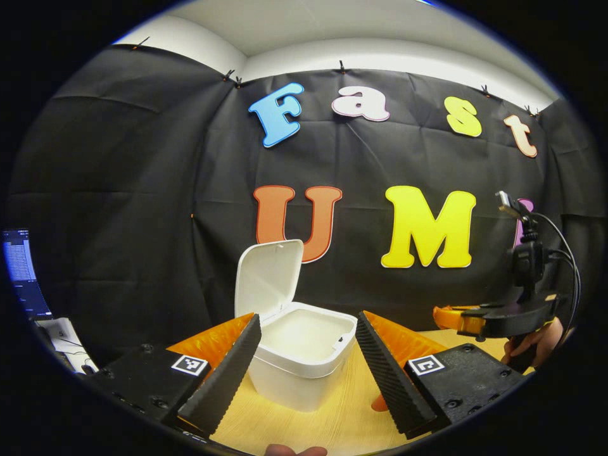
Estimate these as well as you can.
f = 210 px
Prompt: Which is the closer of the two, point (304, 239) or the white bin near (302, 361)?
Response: The white bin near (302, 361) is nearer.

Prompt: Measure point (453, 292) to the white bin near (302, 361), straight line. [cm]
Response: That's roughly 59.8 cm.

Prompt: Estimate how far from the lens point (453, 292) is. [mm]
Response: Somewhere near 532 mm.

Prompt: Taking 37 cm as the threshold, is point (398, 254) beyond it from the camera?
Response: yes

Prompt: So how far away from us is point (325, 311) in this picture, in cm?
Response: 41.8 cm, roughly.

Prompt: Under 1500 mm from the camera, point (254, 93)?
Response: yes

